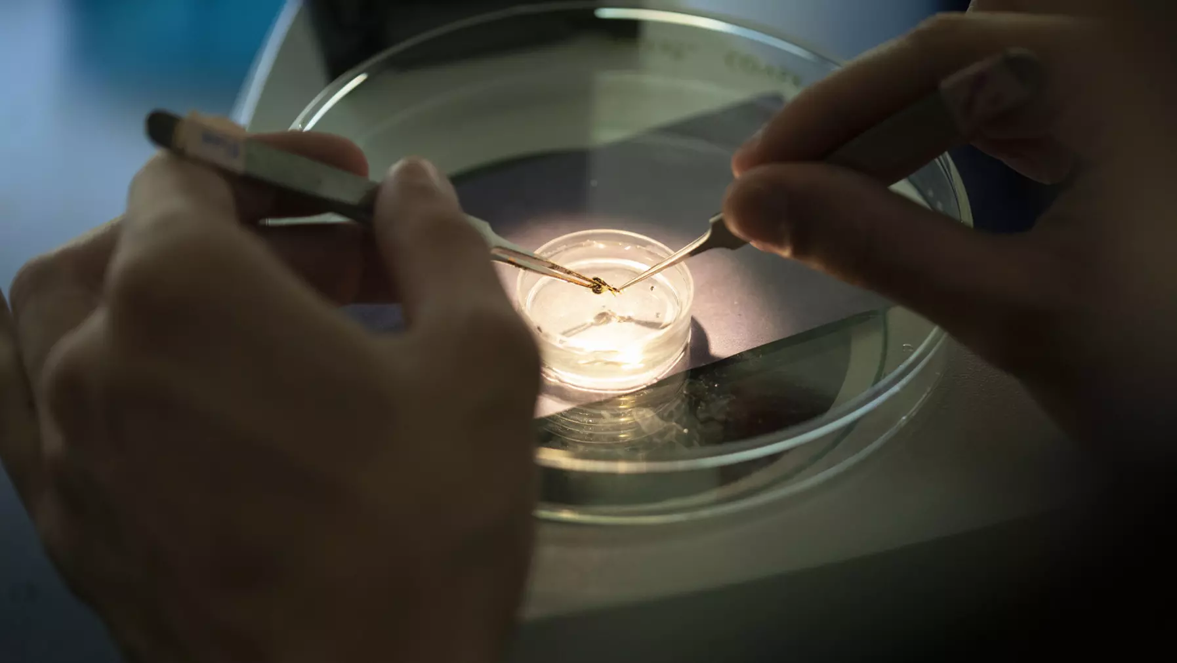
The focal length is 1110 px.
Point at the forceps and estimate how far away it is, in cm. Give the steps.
Position in the image: (317, 181)
Opposite edges: (147, 121), (606, 287)
Span in pixels = sqrt((606 - 147)^2 + (287 - 121)^2) = 488 px
True span: about 11.0 cm
Depth = focal length * true span / span in pixels = 1110 * 11.0 / 488 = 25.0 cm
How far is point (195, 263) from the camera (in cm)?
20.6
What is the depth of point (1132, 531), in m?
0.276
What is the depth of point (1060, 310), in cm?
26.0
